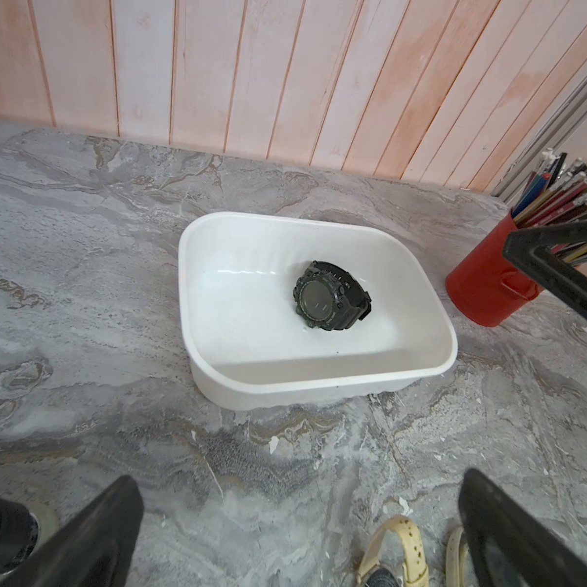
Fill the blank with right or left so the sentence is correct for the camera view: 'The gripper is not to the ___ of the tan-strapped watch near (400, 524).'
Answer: Right.
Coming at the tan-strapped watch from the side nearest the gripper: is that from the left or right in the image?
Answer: Left.
